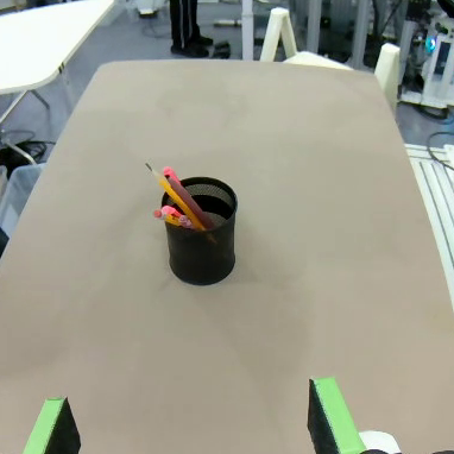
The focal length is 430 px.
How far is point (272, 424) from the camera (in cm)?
41.5
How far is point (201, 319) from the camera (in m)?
0.493
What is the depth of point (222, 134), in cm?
68.5
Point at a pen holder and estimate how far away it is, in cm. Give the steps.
Pixel: (202, 256)
Edges: (198, 284), (202, 177)
Size in the image = √((202 − 198)² + (284 − 177)²) = 107 px
Physical size ≈ 12.5 cm
Distance from the camera = focal length × physical size ÷ size in the image = 430 × 12.5 ÷ 107 = 50.2 cm
